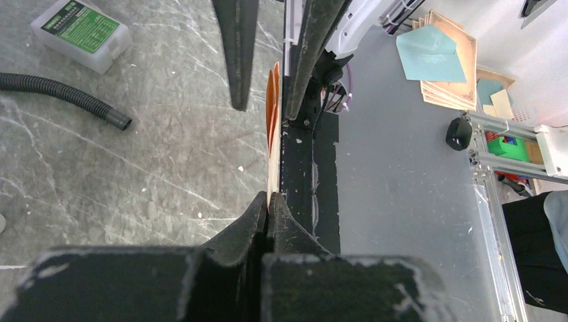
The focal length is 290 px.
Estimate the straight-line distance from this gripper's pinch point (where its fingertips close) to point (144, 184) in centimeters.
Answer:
37.4

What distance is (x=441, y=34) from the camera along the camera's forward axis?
0.819 metres

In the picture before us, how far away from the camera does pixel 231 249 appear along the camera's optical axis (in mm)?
77

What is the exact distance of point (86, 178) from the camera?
430mm

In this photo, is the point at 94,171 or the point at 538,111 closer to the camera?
the point at 94,171

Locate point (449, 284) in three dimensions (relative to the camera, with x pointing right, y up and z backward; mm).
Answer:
(343, -251, -591)

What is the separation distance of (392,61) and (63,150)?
73.5cm

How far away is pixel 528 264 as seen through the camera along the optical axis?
833 mm

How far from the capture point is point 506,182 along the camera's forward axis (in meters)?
1.672

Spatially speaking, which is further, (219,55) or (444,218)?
(444,218)

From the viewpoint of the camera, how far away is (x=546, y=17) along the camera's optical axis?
1.054 m

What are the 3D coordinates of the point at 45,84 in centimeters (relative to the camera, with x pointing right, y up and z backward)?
(-35.5, 11.6, -42.7)

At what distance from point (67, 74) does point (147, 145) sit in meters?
0.173

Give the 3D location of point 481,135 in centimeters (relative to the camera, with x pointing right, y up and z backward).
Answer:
(53.1, 7.2, -76.8)

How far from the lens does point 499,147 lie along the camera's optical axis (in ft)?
2.543

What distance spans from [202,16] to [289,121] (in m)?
0.285

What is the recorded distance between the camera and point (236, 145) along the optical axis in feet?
1.738

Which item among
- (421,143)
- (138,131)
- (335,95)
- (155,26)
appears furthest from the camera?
(421,143)

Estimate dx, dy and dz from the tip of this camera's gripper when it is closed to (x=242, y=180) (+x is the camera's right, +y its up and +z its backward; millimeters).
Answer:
(-65, -14, -362)

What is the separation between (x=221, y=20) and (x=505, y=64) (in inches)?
62.34

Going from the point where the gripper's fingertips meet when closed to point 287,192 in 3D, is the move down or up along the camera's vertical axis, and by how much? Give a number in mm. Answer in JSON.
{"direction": "down", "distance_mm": 36}

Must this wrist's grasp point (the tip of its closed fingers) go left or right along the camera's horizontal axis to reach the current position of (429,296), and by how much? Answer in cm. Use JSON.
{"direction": "right", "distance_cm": 2.2}

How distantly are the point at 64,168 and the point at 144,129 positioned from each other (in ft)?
0.411

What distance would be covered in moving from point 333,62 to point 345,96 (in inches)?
6.41

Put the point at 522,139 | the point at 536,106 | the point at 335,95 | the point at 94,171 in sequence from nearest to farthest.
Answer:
the point at 94,171, the point at 335,95, the point at 522,139, the point at 536,106

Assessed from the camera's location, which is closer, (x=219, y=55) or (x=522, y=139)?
(x=219, y=55)

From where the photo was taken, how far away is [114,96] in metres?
0.482
